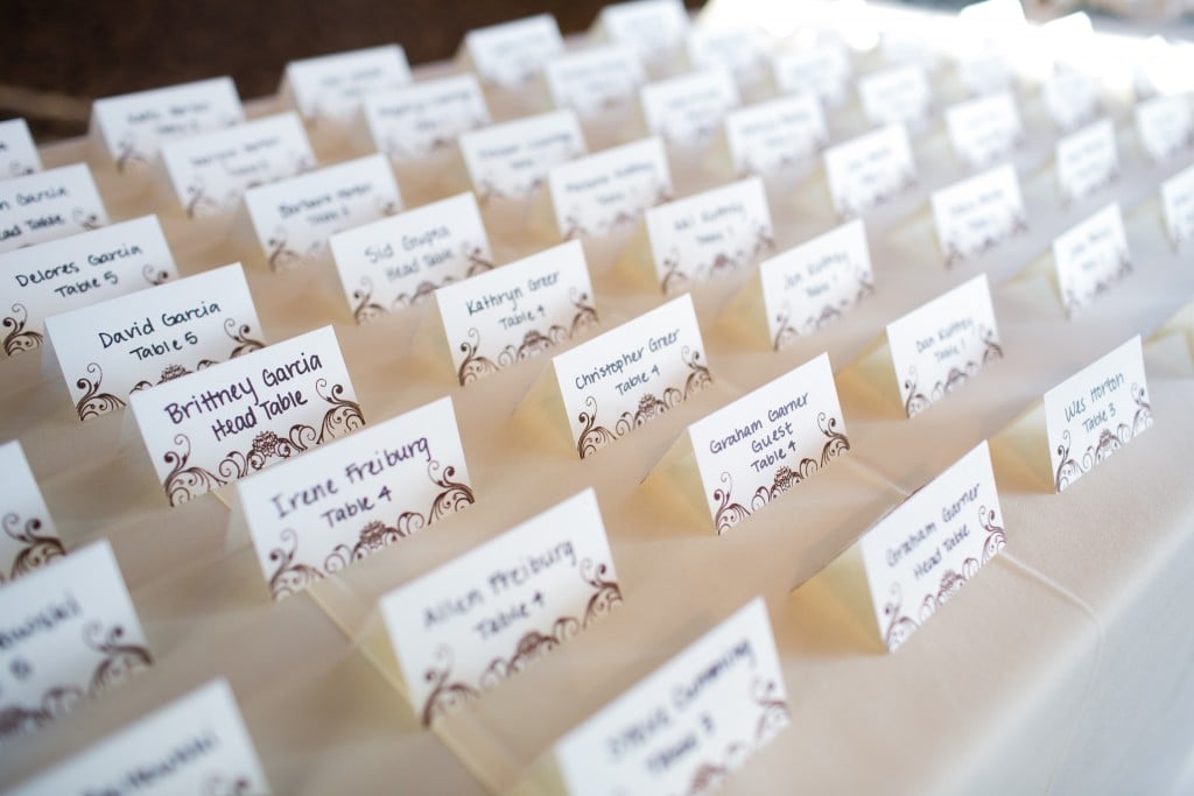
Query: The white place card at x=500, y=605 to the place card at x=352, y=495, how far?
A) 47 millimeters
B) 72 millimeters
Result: B)
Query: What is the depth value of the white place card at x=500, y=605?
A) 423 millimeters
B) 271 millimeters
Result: A)
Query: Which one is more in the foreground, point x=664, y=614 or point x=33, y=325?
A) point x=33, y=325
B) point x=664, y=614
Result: B)
